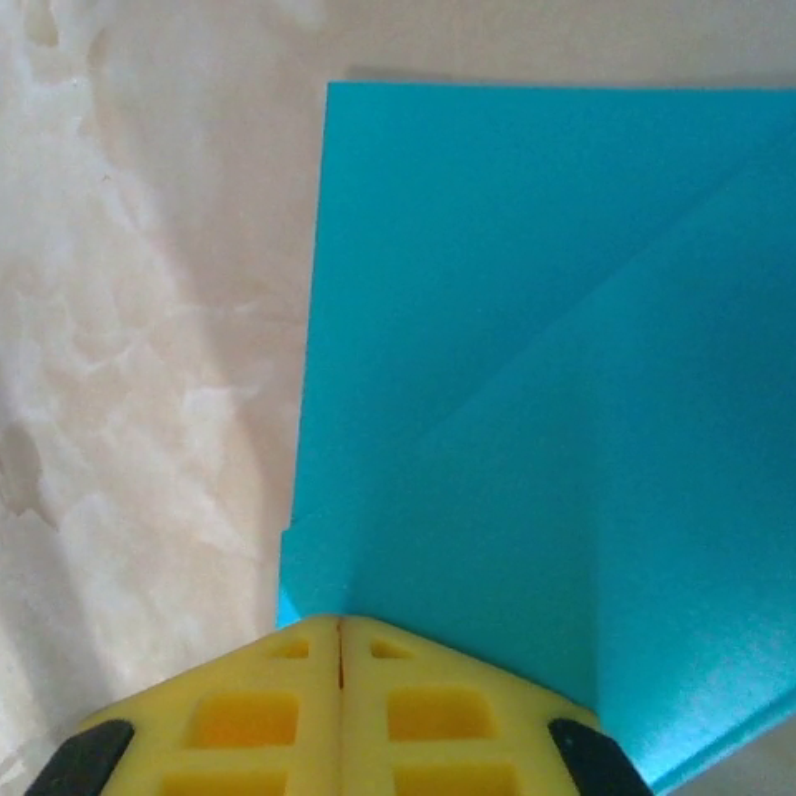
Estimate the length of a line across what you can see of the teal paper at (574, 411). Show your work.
Physical span ≈ 6.0 cm
Opposite edges: (572, 698), (578, 91)
Span in the image = √((578 - 572)² + (698 - 91)²) = 607 px
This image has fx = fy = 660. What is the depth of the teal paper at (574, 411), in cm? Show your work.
Depth = focal length · physical span / span in the image = 660 · 6.0 / 607 = 6.5 cm
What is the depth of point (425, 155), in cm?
7.0
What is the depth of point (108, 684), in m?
0.161
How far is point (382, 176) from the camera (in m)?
0.075
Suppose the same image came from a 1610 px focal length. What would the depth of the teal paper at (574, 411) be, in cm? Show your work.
Depth = focal length · physical span / span in the image = 1610 · 6.0 / 607 = 15.9 cm
